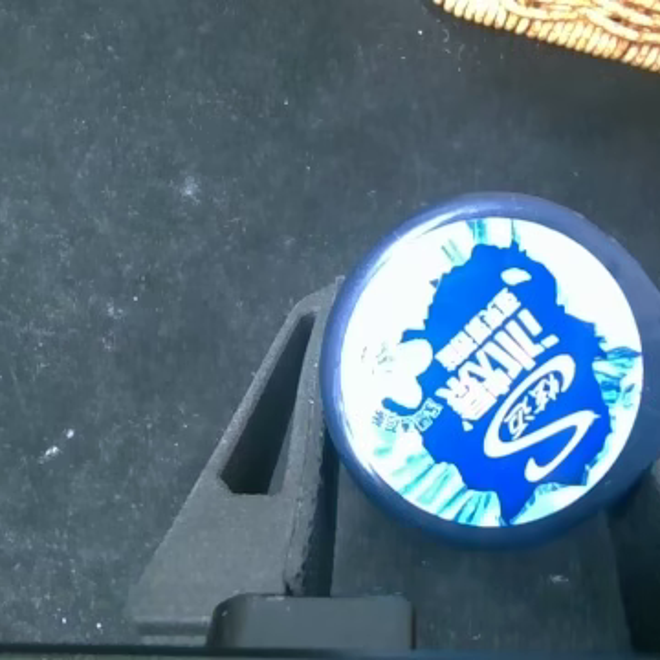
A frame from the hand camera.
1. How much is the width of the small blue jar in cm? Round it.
about 5 cm
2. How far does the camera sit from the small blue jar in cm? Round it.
about 8 cm
